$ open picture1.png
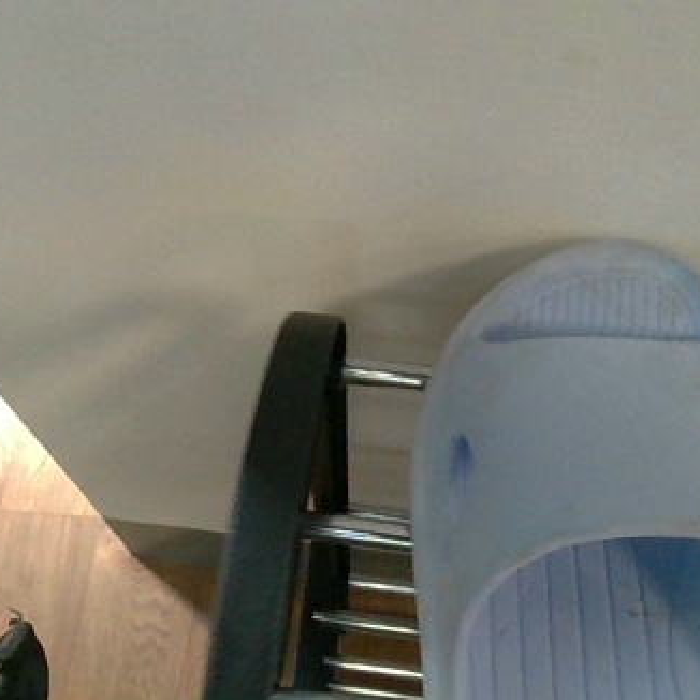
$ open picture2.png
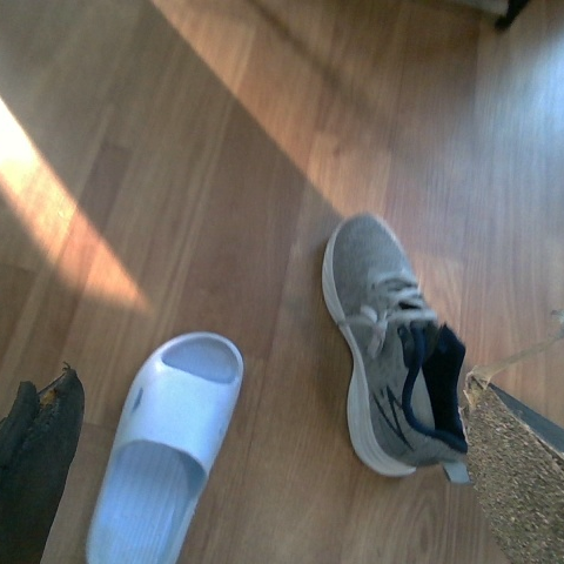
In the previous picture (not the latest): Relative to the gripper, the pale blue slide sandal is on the right.
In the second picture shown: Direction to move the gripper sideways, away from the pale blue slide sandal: right.
